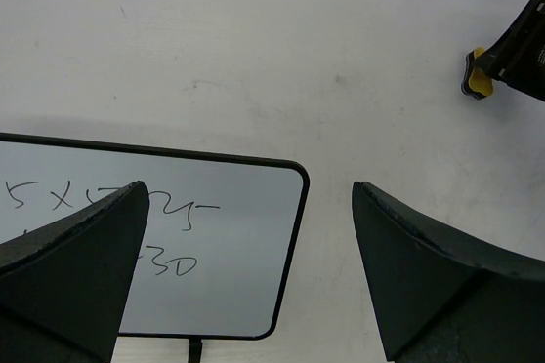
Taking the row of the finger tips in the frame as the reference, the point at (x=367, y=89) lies above it.
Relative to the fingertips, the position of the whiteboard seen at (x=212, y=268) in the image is lower.
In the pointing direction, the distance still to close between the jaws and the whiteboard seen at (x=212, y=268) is 55 millimeters.
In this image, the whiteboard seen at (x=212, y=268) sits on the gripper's left.
